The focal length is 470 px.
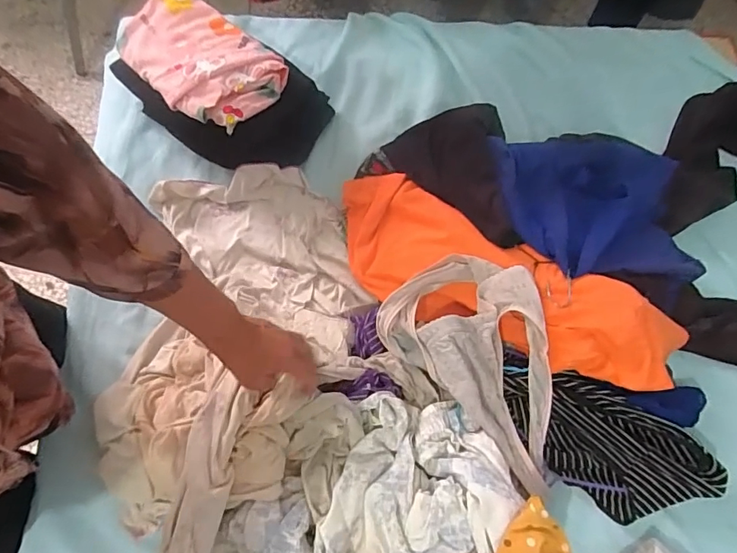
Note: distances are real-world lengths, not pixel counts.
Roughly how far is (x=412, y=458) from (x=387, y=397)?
0.080m

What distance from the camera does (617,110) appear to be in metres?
0.821

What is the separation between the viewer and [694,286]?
0.739 metres

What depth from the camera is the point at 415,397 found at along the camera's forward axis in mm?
655

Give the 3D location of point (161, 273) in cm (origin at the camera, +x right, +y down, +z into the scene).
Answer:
(-17.5, -0.2, 39.7)

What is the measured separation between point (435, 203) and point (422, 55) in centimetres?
32.7

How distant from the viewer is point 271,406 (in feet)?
1.839

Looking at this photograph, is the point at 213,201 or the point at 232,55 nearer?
the point at 232,55

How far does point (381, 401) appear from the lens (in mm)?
614

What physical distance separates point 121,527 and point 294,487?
23.2 centimetres

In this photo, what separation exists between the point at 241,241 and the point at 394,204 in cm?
24.6

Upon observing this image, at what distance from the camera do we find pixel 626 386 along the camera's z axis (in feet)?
2.069

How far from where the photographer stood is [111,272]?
36.9cm

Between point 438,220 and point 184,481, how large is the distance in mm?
489

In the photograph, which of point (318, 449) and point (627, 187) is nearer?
point (318, 449)

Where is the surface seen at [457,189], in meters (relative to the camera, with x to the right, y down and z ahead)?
(0.137, -0.134, 0.724)

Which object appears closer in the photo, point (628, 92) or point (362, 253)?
point (362, 253)

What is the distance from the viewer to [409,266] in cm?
70.5

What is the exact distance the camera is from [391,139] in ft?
2.679

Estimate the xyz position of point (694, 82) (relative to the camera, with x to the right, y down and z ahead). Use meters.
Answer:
(0.621, -0.370, 0.895)

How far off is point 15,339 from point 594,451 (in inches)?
27.58

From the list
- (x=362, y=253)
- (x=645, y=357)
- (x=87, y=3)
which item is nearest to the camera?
(x=645, y=357)

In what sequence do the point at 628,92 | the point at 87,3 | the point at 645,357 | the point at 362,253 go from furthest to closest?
the point at 87,3, the point at 628,92, the point at 362,253, the point at 645,357
